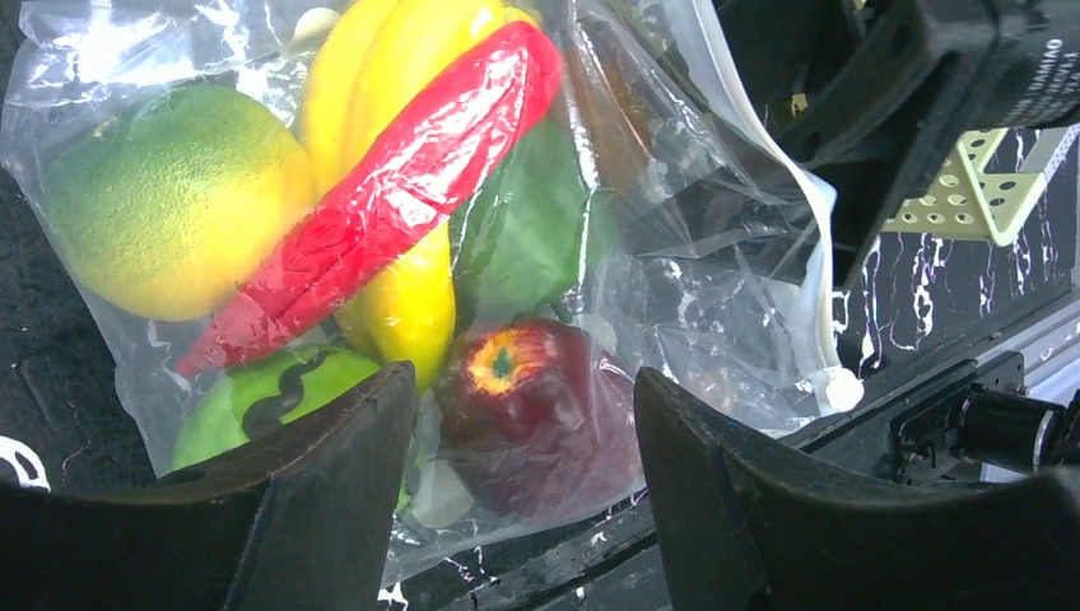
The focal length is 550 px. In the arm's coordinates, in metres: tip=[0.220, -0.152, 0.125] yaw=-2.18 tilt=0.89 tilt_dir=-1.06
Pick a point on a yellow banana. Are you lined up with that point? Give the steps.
Yellow banana: at (409, 307)
Where the gripper would land, going straight down: (479, 358)
Gap right in the picture ≈ -0.023 m
Gap up in the picture ≈ 0.018 m
Picture right, in the arm's axes = (cos(yaw), sin(yaw)) = (cos(-2.18), sin(-2.18)) = (-0.572, -0.820)
Picture up, in the arm's axes = (-sin(yaw), cos(yaw)) = (0.820, -0.572)
Move = gap right × picture right + gap up × picture up = -0.023 × (-0.572, -0.820) + 0.018 × (0.820, -0.572) = (0.028, 0.009) m
Goal = tip + move = (0.220, -0.152) + (0.028, 0.009) = (0.248, -0.143) m
Distance to move = √(0.028² + 0.009²) = 0.029 m
Lined up (within 0.02 m)? 0.029 ≥ 0.02, so no
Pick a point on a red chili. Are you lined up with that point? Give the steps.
Red chili: at (396, 191)
Where the gripper would land, going straight down: (479, 358)
Gap right in the picture ≈ -0.028 m
Gap up in the picture ≈ 0.050 m
Picture right, in the arm's axes = (cos(yaw), sin(yaw)) = (cos(-2.18), sin(-2.18)) = (-0.572, -0.820)
Picture up, in the arm's axes = (-sin(yaw), cos(yaw)) = (0.820, -0.572)
Move = gap right × picture right + gap up × picture up = -0.028 × (-0.572, -0.820) + 0.050 × (0.820, -0.572) = (0.057, -0.006) m
Goal = tip + move = (0.220, -0.152) + (0.057, -0.006) = (0.277, -0.158) m
Distance to move = √(0.057² + (-0.006)²) = 0.057 m
Lined up (within 0.02 m)? 0.057 ≥ 0.02, so no
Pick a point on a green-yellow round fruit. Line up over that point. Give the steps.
Green-yellow round fruit: at (178, 191)
Where the gripper would land, going straight down: (479, 358)
Gap right in the picture ≈ -0.081 m
Gap up in the picture ≈ 0.051 m
Picture right, in the arm's axes = (cos(yaw), sin(yaw)) = (cos(-2.18), sin(-2.18)) = (-0.572, -0.820)
Picture up, in the arm's axes = (-sin(yaw), cos(yaw)) = (0.820, -0.572)
Move = gap right × picture right + gap up × picture up = -0.081 × (-0.572, -0.820) + 0.051 × (0.820, -0.572) = (0.088, 0.037) m
Goal = tip + move = (0.220, -0.152) + (0.088, 0.037) = (0.308, -0.115) m
Distance to move = √(0.088² + 0.037²) = 0.095 m
Lined up before moving (within 0.02 m)? 0.095 ≥ 0.02, so no
